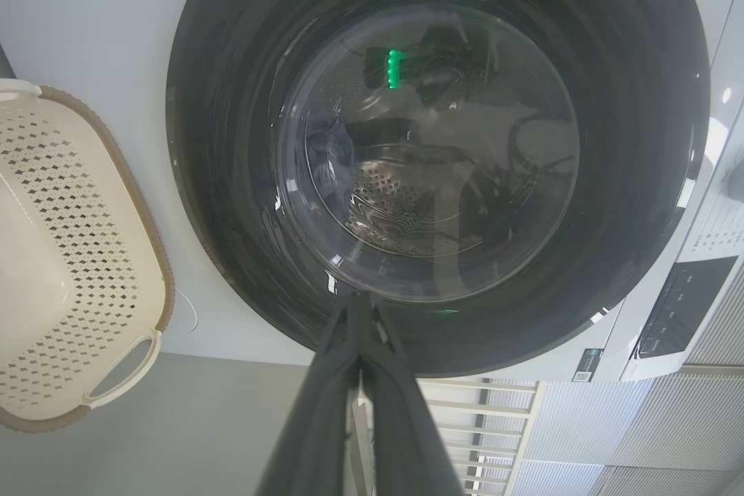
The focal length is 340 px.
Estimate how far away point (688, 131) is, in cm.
24.6
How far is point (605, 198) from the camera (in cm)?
28.6
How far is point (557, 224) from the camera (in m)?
0.318
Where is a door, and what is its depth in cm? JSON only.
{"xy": [624, 207], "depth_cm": 27.6}
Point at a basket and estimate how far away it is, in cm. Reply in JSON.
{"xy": [32, 249], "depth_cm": 38.7}
